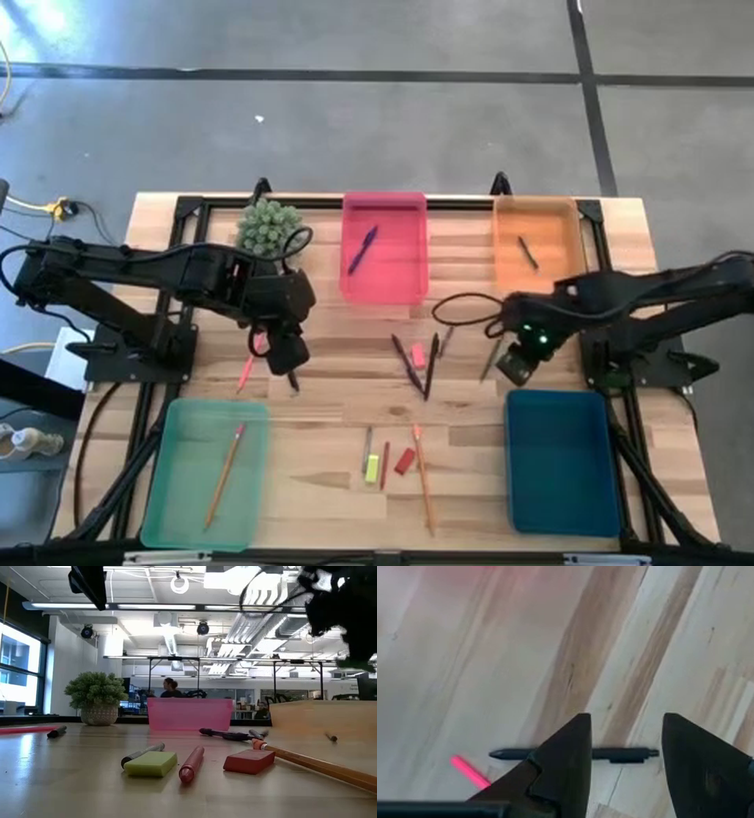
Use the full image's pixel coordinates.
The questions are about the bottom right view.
Input: fingers to the black pen at column 614, row 755 how far
Output: 21.2 centimetres
